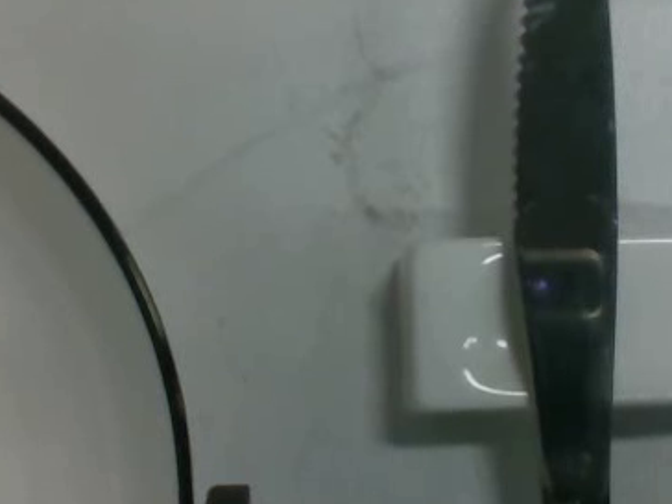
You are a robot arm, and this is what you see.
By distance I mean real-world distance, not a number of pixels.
Going straight from pixel (464, 338) to pixel (381, 305) covers 2.2 cm.
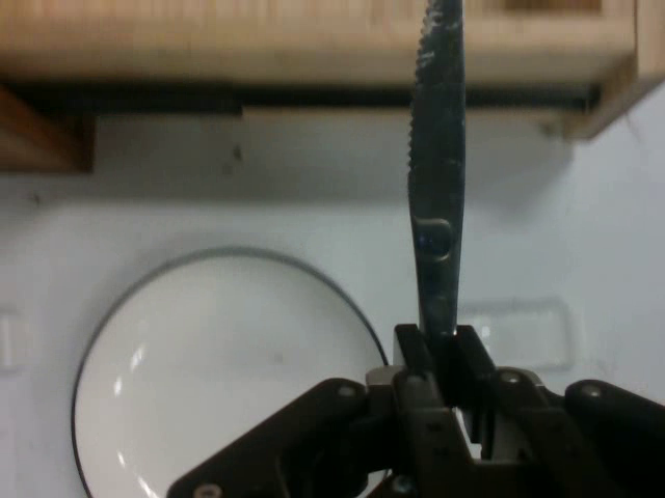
Going straight from pixel (187, 400) to pixel (34, 198) covers 15.4 cm.
